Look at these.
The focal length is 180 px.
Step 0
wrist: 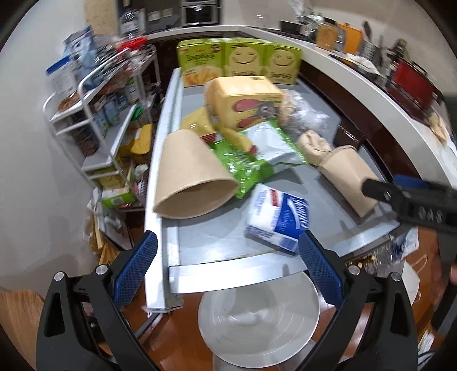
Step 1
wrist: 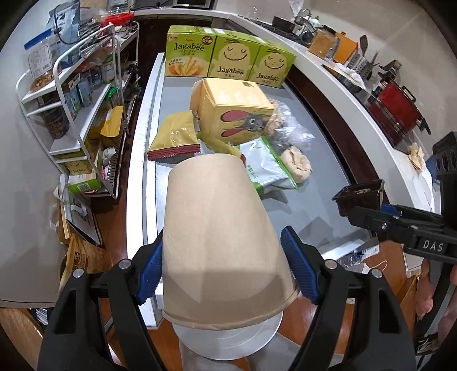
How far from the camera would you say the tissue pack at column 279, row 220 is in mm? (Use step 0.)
155
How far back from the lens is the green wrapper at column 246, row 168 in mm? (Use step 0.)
201
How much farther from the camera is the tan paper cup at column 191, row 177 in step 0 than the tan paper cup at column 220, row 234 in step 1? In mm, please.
75
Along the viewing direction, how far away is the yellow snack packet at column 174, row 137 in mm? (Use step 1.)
202
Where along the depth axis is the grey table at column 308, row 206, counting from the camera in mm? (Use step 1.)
243
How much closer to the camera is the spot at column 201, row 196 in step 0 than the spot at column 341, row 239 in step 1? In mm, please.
30
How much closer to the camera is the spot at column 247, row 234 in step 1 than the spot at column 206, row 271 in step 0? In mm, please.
73
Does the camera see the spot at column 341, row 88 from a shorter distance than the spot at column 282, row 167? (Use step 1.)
No
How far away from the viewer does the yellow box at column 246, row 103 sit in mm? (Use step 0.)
215
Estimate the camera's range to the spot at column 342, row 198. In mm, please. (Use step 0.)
203
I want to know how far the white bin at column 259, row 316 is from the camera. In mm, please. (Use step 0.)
466
